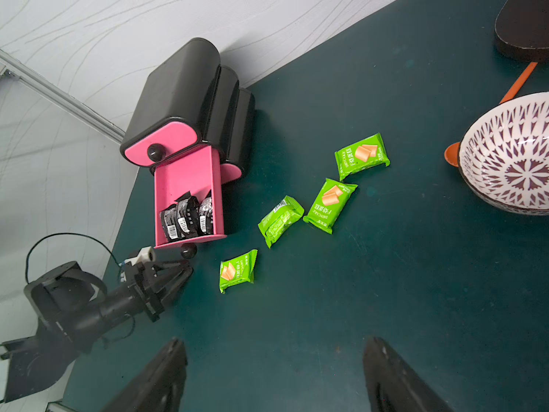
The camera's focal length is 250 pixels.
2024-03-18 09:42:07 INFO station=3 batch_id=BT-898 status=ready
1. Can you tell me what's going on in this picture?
A robot arm reaches toward the open pink drawer of a small black cabinet on a dark green table, with green snack packets and a patterned bowl nearby.
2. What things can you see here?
A black and pink drawer unit, black packets in its open drawer, four green packets, a patterned bowl, a black robot arm and part of a dark object in the corner.
3. Along the line the hand is pointing, how far ahead of the fingertips does the patterned white bowl located at (x=534, y=160) lie? Report lengths in cm.
about 19.1 centimeters
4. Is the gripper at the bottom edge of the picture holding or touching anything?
No, the two dark fingers at the bottom edge are apart with nothing between them.
5. how much to move the arm left or right and up or down so it lines up with the patterned white bowl located at (x=534, y=160)
Report lengths in cm.
27.3 centimeters right, 2.2 centimeters up
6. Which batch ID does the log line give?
The batch ID is BT-898.
